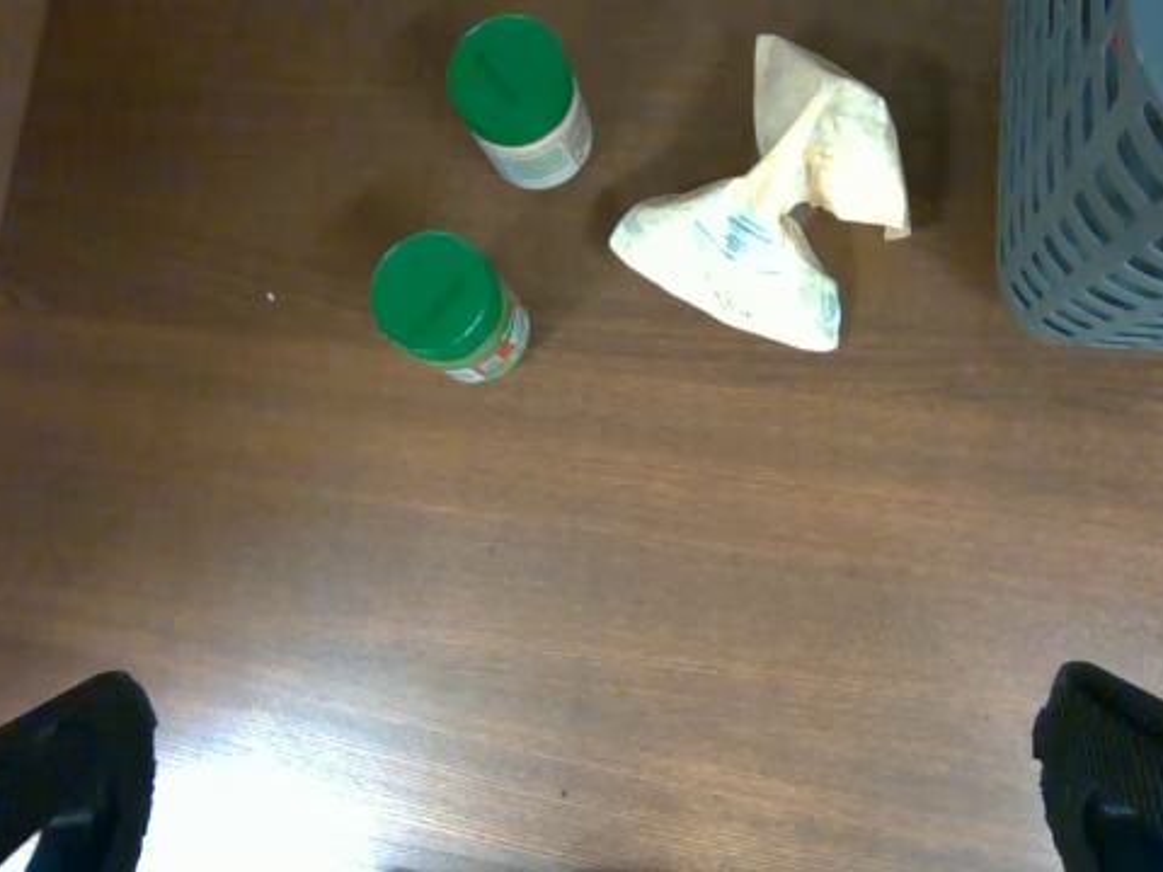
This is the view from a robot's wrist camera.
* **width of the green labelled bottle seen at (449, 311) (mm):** 59
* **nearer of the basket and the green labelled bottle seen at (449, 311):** basket
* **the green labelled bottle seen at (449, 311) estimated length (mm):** 93
